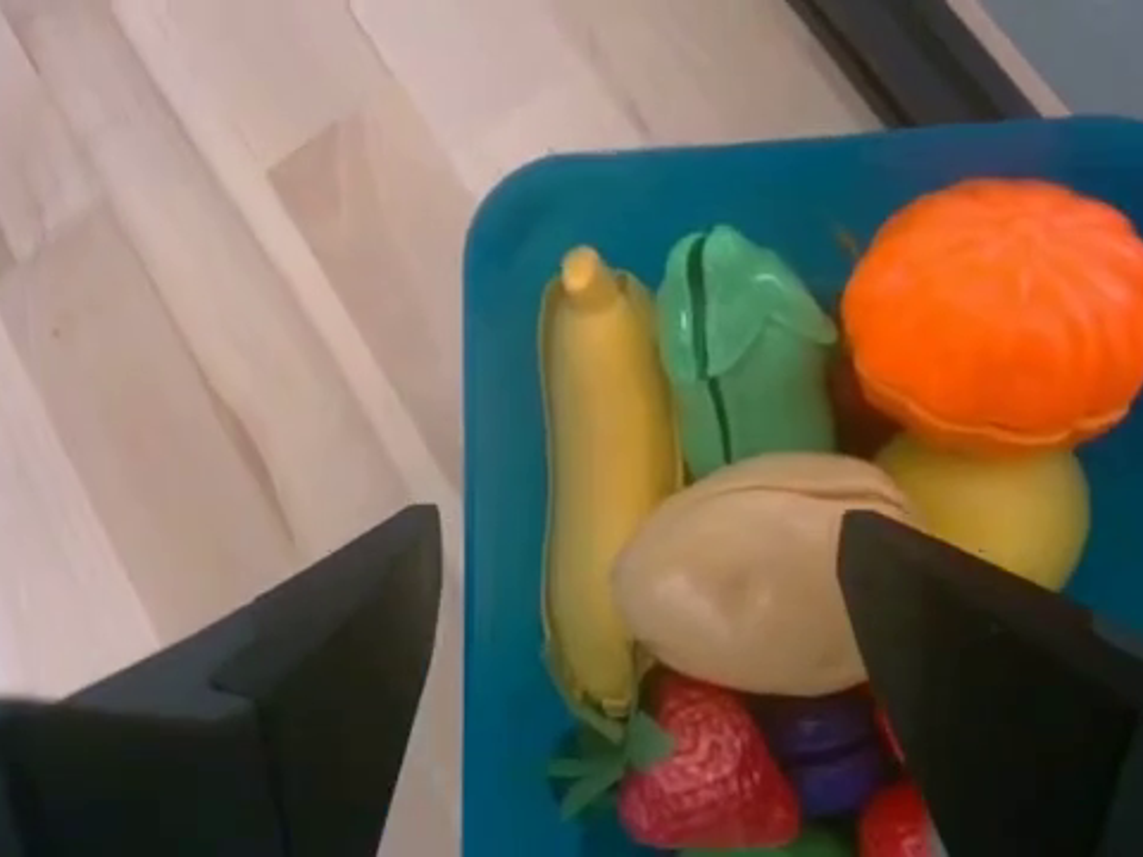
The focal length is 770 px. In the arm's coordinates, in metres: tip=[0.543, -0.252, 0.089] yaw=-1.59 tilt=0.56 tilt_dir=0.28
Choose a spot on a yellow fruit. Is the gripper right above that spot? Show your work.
Yellow fruit: at (998, 515)
Going straight down, the gripper lands at: (663, 558)
Offset right in the picture ≈ 0.058 m
Offset up in the picture ≈ 0.007 m
Picture right, in the arm's axes = (cos(yaw), sin(yaw)) = (cos(-1.59), sin(-1.59)) = (-0.019, -1.000)
Picture up, in the arm's axes = (-sin(yaw), cos(yaw)) = (1.000, -0.019)
Move = offset right × picture right + offset up × picture up = 0.058 × (-0.019, -1.000) + 0.007 × (1.000, -0.019) = (0.006, -0.058) m
New position = tip + move = (0.543, -0.252) + (0.006, -0.058) = (0.549, -0.310) m
Length of the move = √(0.006² + (-0.058)²) = 0.058 m
Lined up (within 0.02 m)? 0.058 ≥ 0.02, so no
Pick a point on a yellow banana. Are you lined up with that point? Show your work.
Yellow banana: at (603, 453)
Going straight down, the gripper lands at: (663, 558)
Offset right in the picture ≈ -0.011 m
Offset up in the picture ≈ 0.020 m
Picture right, in the arm's axes = (cos(yaw), sin(yaw)) = (cos(-1.59), sin(-1.59)) = (-0.019, -1.000)
Picture up, in the arm's axes = (-sin(yaw), cos(yaw)) = (1.000, -0.019)
Move = offset right × picture right + offset up × picture up = -0.011 × (-0.019, -1.000) + 0.020 × (1.000, -0.019) = (0.020, 0.011) m
New position = tip + move = (0.543, -0.252) + (0.020, 0.011) = (0.563, -0.241) m
Length of the move = √(0.020² + 0.011²) = 0.023 m
Lined up (within 0.02 m)? 0.023 ≥ 0.02, so no
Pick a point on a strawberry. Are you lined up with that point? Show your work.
Strawberry: at (710, 762)
Going straight down, the gripper lands at: (663, 558)
Offset right in the picture ≈ 0.008 m
Offset up in the picture ≈ -0.035 m
Picture right, in the arm's axes = (cos(yaw), sin(yaw)) = (cos(-1.59), sin(-1.59)) = (-0.019, -1.000)
Picture up, in the arm's axes = (-sin(yaw), cos(yaw)) = (1.000, -0.019)
Move = offset right × picture right + offset up × picture up = 0.008 × (-0.019, -1.000) + (-0.035) × (1.000, -0.019) = (-0.035, -0.007) m
New position = tip + move = (0.543, -0.252) + (-0.035, -0.007) = (0.508, -0.259) m
Length of the move = √((-0.035)² + (-0.007)²) = 0.036 m
Lined up (within 0.02 m)? 0.036 ≥ 0.02, so no
